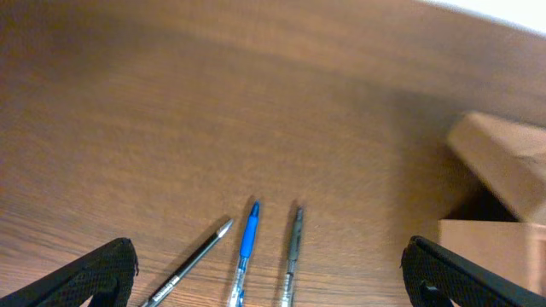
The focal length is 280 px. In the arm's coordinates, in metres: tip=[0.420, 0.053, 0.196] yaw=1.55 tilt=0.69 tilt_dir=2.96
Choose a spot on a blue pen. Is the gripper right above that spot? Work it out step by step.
Blue pen: at (245, 251)
Where the gripper would land: (246, 228)
Offset right in the picture ~ 0.000 m
Offset up in the picture ~ -0.023 m
Picture right, in the arm's axes = (cos(yaw), sin(yaw)) = (cos(1.55), sin(1.55)) = (0.021, 1.000)
Picture up, in the arm's axes = (-sin(yaw), cos(yaw)) = (-1.000, 0.021)
Move = offset right * picture right + offset up * picture up = 0.000 * (0.021, 1.000) + (-0.023) * (-1.000, 0.021) = (0.023, 0.000) m
Goal = tip + move = (0.420, 0.053) + (0.023, 0.000) = (0.443, 0.053) m
Length of the move = sqrt(0.023**2 + 0.000**2) = 0.023 m
Lined up (within 0.02 m)? 0.023 >= 0.02, so no
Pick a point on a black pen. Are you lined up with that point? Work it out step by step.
Black pen: at (203, 248)
Where the gripper would land: (246, 228)
Offset right in the picture ~ -0.042 m
Offset up in the picture ~ -0.020 m
Picture right, in the arm's axes = (cos(yaw), sin(yaw)) = (cos(1.55), sin(1.55)) = (0.021, 1.000)
Picture up, in the arm's axes = (-sin(yaw), cos(yaw)) = (-1.000, 0.021)
Move = offset right * picture right + offset up * picture up = -0.042 * (0.021, 1.000) + (-0.020) * (-1.000, 0.021) = (0.019, -0.042) m
Goal = tip + move = (0.420, 0.053) + (0.019, -0.042) = (0.439, 0.011) m
Length of the move = sqrt(0.019**2 + (-0.042)**2) = 0.046 m
Lined up (within 0.02 m)? 0.046 >= 0.02, so no
